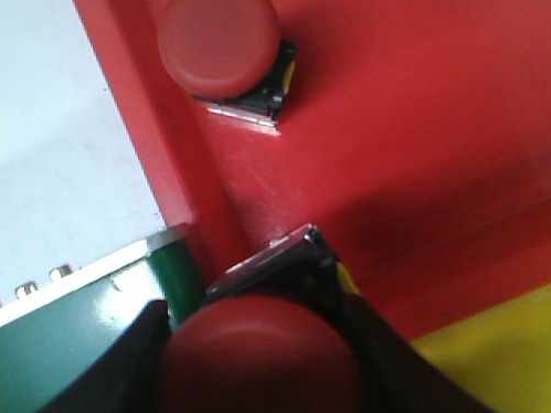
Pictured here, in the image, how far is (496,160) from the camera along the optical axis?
234 millimetres

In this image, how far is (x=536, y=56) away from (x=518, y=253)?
88mm

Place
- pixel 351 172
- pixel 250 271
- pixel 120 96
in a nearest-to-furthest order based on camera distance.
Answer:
pixel 250 271 < pixel 120 96 < pixel 351 172

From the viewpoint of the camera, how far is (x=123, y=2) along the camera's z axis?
0.23 m

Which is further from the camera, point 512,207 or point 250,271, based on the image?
point 512,207

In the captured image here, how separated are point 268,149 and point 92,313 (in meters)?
0.11

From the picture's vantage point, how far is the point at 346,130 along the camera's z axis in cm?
24.0

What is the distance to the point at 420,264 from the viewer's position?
0.745 ft

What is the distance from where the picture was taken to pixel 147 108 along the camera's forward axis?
0.712 feet

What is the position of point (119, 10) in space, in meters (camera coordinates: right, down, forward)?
(-0.066, -0.083, 0.228)

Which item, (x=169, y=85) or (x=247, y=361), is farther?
(x=169, y=85)

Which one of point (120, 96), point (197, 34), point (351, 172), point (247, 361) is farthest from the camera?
point (351, 172)

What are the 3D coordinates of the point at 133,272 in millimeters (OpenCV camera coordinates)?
(-46, 21, 173)

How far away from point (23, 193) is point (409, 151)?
0.18 metres

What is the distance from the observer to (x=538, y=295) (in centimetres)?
23.3

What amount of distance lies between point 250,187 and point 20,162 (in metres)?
0.11

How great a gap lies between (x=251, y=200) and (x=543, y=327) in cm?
13.2

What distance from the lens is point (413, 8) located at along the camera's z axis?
0.786 feet

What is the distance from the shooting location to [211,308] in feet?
0.32

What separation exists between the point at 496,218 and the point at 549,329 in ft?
0.16

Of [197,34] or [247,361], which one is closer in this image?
[247,361]

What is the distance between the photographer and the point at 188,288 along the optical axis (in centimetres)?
17.7

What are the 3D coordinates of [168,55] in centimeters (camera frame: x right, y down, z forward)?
(-3.4, -4.8, 17.1)
